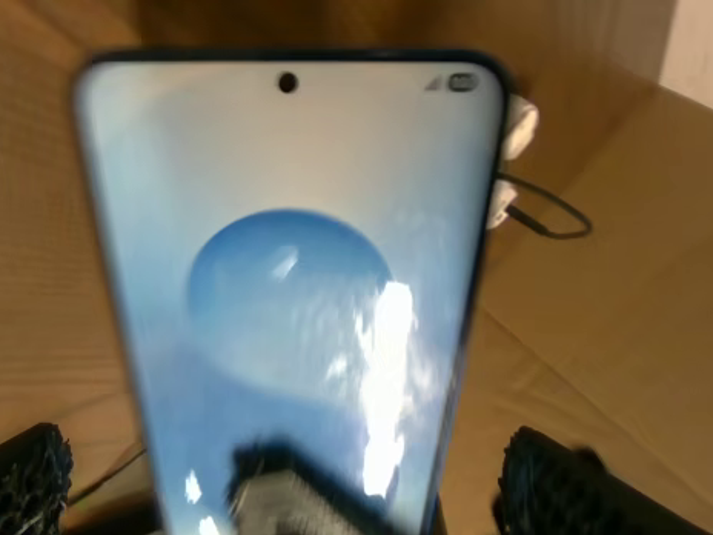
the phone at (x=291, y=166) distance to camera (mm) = 89
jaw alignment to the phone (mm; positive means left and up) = -1, +51
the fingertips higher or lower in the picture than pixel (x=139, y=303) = lower
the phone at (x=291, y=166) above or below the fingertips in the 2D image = above
